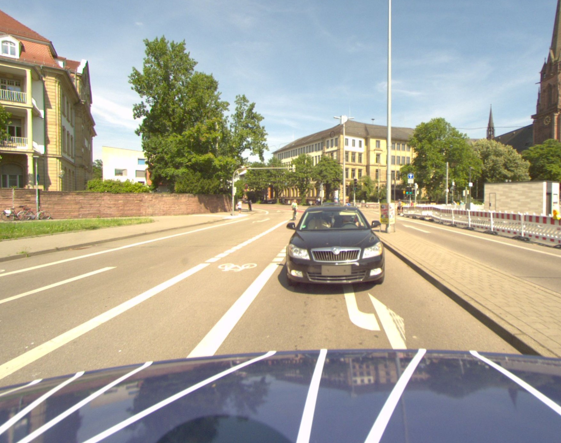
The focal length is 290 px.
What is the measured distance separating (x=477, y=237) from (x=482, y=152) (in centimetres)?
6516

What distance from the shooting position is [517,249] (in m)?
9.03

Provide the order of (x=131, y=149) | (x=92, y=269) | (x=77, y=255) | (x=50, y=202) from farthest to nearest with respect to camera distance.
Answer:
(x=131, y=149), (x=50, y=202), (x=77, y=255), (x=92, y=269)

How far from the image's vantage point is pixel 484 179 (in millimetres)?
62556

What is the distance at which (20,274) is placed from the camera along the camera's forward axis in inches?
334

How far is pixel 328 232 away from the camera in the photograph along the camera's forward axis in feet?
20.6

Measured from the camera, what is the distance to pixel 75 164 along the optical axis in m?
43.7

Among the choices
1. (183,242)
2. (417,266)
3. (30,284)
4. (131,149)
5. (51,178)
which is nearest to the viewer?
(417,266)

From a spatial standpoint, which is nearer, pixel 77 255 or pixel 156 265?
pixel 156 265

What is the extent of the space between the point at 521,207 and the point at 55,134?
4416cm

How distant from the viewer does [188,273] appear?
24.8ft

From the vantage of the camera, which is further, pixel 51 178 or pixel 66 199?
pixel 51 178

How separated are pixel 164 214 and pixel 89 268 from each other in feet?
76.5

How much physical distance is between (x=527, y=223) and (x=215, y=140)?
30.9 meters

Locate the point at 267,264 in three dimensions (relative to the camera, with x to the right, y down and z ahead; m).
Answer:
(-0.27, 1.13, 8.10)

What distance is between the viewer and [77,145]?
4538cm

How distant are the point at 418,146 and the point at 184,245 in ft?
204

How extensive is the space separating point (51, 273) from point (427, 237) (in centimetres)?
1258

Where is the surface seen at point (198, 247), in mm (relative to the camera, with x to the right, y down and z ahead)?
(-2912, 942, 11590)

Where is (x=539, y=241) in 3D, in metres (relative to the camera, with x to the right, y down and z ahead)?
(9.85, 0.80, 9.70)

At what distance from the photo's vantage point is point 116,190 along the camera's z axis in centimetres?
2756

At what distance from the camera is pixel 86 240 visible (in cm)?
1406

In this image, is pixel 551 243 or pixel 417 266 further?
pixel 551 243
